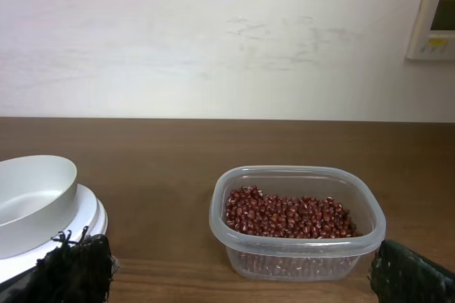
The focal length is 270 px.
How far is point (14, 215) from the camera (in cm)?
29.0
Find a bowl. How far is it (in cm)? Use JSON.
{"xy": [28, 184], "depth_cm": 30.9}
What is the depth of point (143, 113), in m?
0.627
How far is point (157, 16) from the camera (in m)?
0.528
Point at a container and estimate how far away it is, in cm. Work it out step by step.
Position in the image: (279, 259)
Edges: (210, 223), (385, 223)
Apparent size = 385 − 210 = 175 px
Physical size ≈ 15.6 cm
Distance from the camera = focal length × physical size / apparent size = 270 × 15.6 / 175 = 24.1 cm
